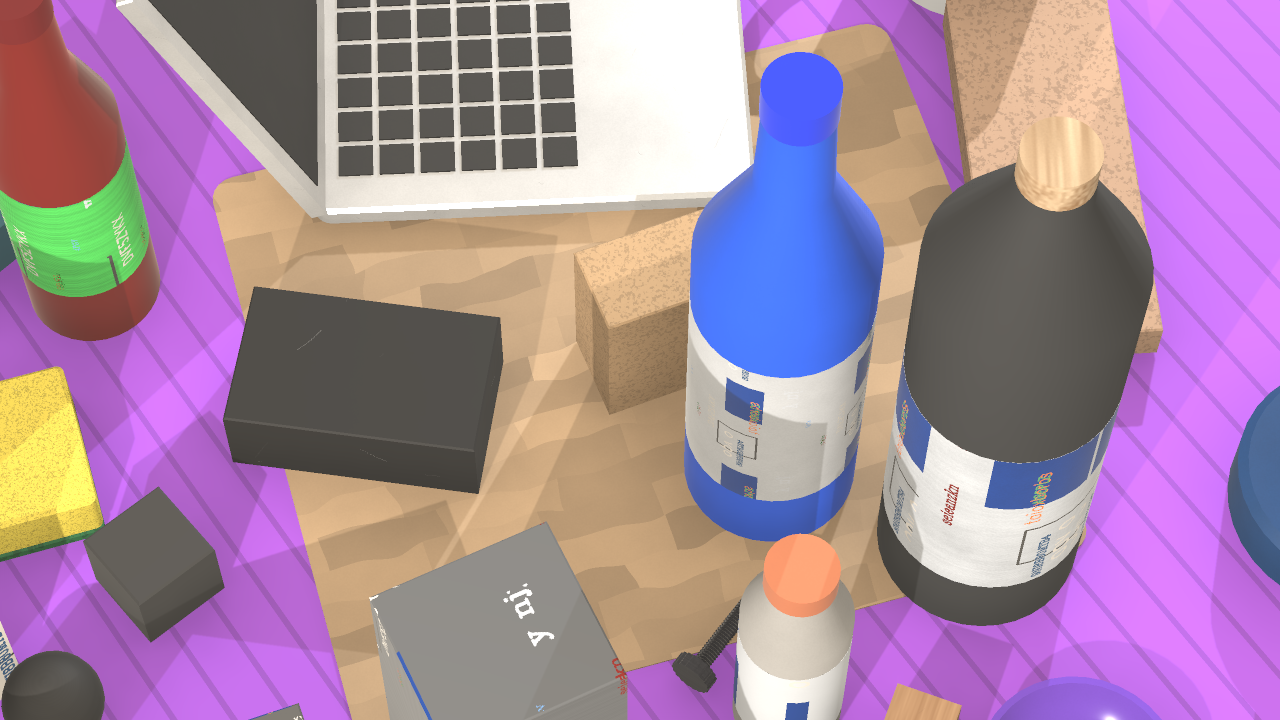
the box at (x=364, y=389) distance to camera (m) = 1.38
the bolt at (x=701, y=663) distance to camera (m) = 1.34
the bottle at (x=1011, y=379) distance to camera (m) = 1.18
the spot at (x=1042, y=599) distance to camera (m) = 1.37
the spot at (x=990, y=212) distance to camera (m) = 1.15
